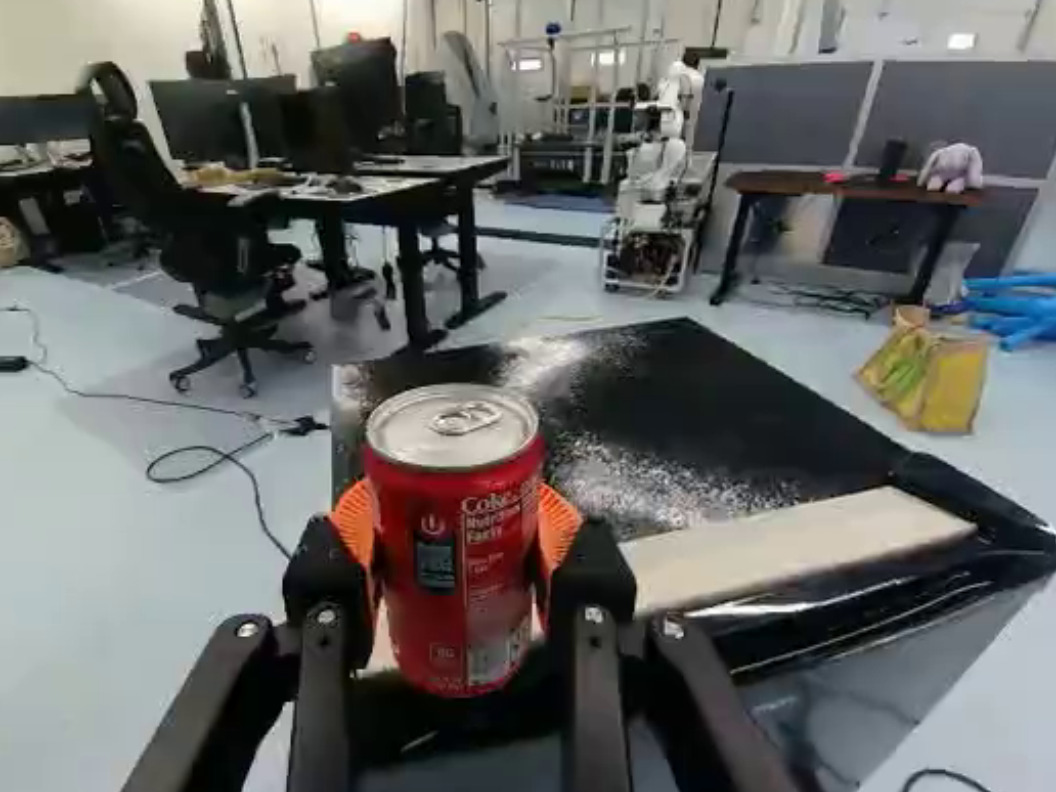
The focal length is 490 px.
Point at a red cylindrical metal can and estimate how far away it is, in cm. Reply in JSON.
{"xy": [453, 451], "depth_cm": 14.9}
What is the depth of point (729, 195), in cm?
292.0
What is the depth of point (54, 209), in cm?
435.0
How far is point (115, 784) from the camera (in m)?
0.89
